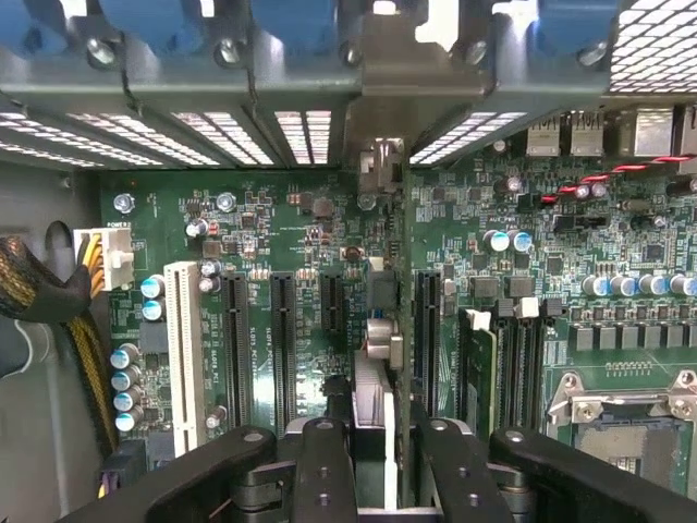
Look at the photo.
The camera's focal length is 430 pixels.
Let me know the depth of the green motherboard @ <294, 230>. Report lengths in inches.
7.1 in
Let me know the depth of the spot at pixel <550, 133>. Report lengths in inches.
6.5 in
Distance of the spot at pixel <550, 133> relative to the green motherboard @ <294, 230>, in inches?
4.3 in
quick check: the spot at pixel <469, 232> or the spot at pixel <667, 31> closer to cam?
the spot at pixel <667, 31>
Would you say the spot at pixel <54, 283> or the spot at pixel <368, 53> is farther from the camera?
the spot at pixel <54, 283>
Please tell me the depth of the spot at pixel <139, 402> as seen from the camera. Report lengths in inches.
7.2 in
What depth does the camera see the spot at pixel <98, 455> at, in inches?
7.2 in
